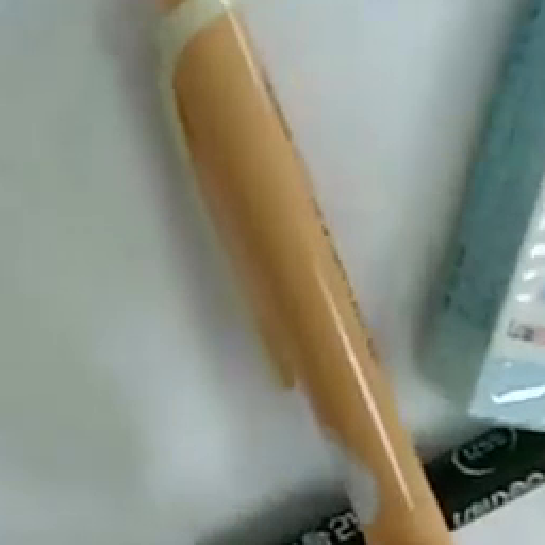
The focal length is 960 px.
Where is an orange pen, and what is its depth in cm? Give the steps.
Pixel: (239, 152)
Edges: (255, 312), (343, 274)
Size in the image = sqrt((343 - 255)^2 + (312 - 274)^2) = 96 px
Real size ≈ 1.5 cm
Depth = focal length * real size / size in the image = 960 * 1.5 / 96 = 15.0 cm
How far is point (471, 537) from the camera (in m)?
0.19
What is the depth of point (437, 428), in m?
0.19
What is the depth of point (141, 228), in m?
0.17
